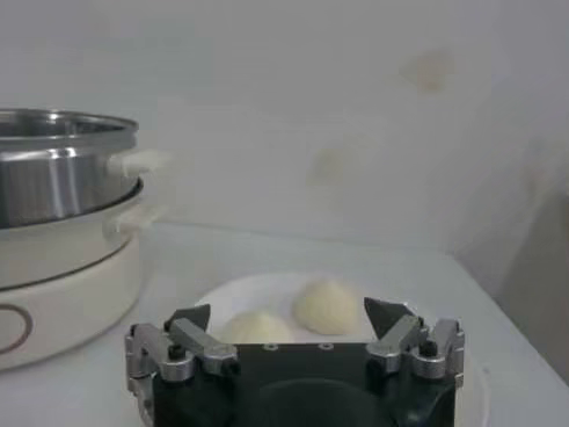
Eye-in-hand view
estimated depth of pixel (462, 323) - 518 millimetres
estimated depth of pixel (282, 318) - 480 millimetres
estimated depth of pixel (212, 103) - 700 millimetres
